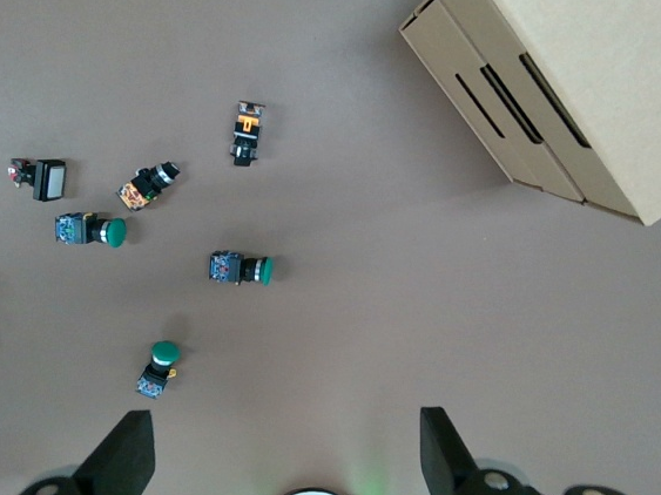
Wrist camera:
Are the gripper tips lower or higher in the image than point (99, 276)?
In the image, the gripper tips appear lower than point (99, 276).
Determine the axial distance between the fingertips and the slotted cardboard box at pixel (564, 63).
It's 17.0 cm.
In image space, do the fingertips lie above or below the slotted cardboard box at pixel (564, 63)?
The fingertips appear below the slotted cardboard box at pixel (564, 63) in the 2D image.
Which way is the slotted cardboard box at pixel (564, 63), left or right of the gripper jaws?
Hmm, right.
